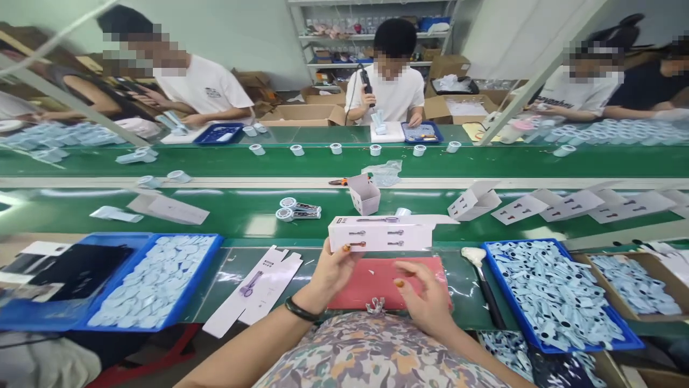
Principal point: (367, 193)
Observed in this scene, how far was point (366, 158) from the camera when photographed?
3.210 ft

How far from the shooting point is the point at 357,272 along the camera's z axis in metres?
0.538

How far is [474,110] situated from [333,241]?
1.871m

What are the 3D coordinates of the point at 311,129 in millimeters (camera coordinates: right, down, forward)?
(-369, -556, 1121)

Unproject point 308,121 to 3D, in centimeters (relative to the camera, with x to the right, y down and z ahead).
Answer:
(-53.9, -87.3, 155.8)

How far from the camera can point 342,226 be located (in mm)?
324

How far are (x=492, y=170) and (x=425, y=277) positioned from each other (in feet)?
3.086

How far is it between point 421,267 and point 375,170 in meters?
0.490

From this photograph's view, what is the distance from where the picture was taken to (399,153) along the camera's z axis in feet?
3.123

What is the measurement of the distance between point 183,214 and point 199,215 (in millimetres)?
59

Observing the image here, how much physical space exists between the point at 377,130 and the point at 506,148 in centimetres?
73.6

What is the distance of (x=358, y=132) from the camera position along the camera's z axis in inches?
46.90

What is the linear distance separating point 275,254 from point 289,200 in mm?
260

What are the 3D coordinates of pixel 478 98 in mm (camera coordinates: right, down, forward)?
(999, -1133, 1528)

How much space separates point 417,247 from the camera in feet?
1.082

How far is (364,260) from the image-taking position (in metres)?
0.556

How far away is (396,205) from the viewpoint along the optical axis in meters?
1.019

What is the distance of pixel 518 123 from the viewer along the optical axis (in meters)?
0.896
